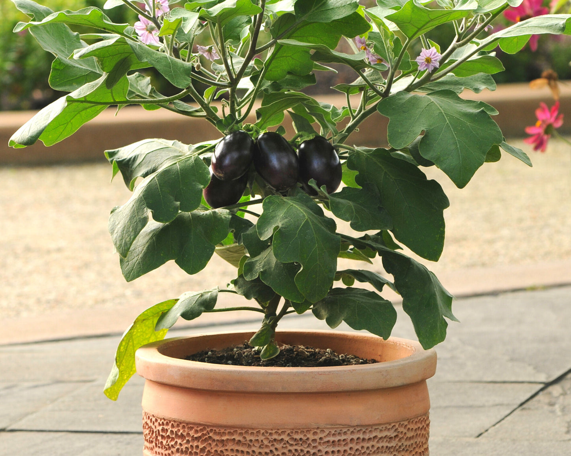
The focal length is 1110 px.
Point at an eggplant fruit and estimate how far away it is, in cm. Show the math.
Position in the image: (276, 161)
Edge pixels: (264, 133), (288, 189)
Size in the image = √((288 − 264)² + (189 − 133)²) = 61 px
Real size ≈ 7.5 cm
Distance = focal length × real size ÷ size in the image = 1110 × 7.5 ÷ 61 = 136.5 cm
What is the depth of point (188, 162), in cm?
136.5
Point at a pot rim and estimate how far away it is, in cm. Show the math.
Position in the image: (286, 375)
Edge pixels: (137, 366), (434, 366)
Size in the image = 434 − 137 = 297 px
Real size ≈ 35.9 cm
Distance = focal length × real size ÷ size in the image = 1110 × 35.9 ÷ 297 = 134.2 cm
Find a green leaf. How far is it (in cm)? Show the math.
Position in the image: (443, 130)
Edge pixels: (379, 103), (489, 148)
Size in the image = √((489 − 379)² + (148 − 103)²) = 119 px
Real size ≈ 13.8 cm
Distance = focal length × real size ÷ size in the image = 1110 × 13.8 ÷ 119 = 128.7 cm
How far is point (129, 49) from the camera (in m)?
1.27
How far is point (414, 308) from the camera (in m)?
1.39
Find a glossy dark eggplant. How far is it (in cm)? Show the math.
Position in the image: (319, 165)
Edge pixels: (310, 139), (329, 193)
Size in the image = √((329 − 310)² + (193 − 139)²) = 57 px
Real size ≈ 7.1 cm
Distance = focal length × real size ÷ size in the image = 1110 × 7.1 ÷ 57 = 138.3 cm
